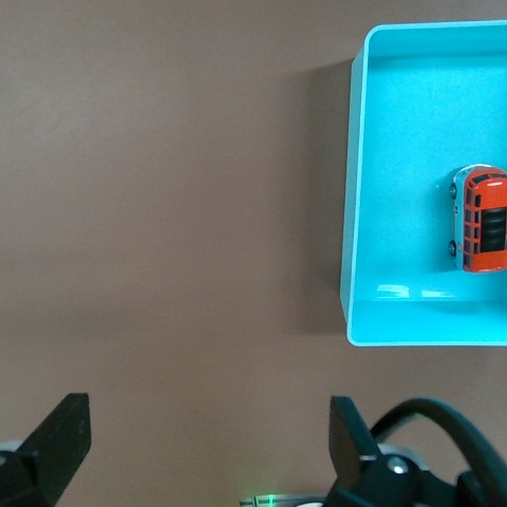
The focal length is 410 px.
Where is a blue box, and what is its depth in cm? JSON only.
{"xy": [356, 212], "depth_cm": 40.7}
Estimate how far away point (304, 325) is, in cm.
55.8
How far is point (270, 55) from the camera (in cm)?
46.0
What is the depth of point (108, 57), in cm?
46.9
